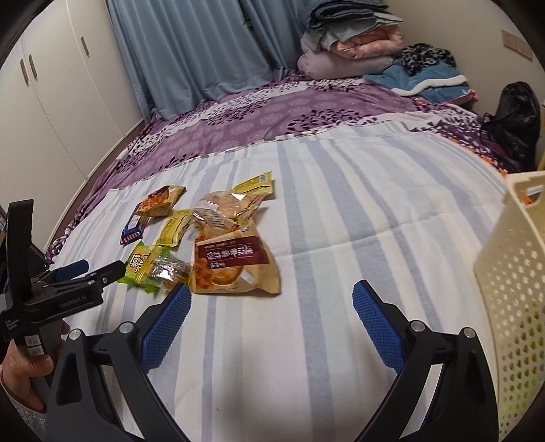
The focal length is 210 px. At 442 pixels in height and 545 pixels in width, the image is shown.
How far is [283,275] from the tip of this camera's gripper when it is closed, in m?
0.082

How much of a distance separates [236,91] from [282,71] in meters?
0.336

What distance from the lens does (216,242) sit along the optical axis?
20.0cm

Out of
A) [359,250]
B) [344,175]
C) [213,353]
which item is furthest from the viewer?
[344,175]

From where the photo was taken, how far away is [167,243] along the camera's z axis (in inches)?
11.10

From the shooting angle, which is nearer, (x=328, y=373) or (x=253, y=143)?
(x=328, y=373)

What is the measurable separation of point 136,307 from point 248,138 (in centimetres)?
60.1

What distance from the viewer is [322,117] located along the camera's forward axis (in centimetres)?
65.5

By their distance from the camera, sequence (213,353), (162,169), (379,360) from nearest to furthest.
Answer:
1. (379,360)
2. (213,353)
3. (162,169)

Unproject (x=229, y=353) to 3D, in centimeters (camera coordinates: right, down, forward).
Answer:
(-3.9, 12.1, 16.6)

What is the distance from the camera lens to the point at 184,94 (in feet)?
3.717

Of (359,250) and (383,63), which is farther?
(383,63)

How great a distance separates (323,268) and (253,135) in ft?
1.934

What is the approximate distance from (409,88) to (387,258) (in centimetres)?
100.5

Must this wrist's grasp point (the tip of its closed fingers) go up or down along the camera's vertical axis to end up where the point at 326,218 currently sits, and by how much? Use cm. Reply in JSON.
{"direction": "up", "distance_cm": 4.4}

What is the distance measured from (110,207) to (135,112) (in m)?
0.936

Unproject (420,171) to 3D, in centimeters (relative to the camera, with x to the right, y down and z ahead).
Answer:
(22.9, -8.1, 25.6)

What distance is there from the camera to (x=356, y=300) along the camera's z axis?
11.0 centimetres

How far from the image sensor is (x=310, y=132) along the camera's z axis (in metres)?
0.591

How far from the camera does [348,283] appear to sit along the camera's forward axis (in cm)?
18.4

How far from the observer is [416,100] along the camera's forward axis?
63.8 centimetres

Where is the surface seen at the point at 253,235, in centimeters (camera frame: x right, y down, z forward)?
(-1.7, 1.1, 19.8)

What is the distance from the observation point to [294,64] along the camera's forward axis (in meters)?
1.141

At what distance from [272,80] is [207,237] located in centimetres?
134.2

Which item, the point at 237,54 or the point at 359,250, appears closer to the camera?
the point at 359,250

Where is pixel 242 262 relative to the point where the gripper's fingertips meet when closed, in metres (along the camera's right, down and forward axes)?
(-0.029, 0.000, 0.065)

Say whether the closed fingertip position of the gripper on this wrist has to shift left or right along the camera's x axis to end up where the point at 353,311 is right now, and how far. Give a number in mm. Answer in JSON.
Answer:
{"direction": "right", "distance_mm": 71}
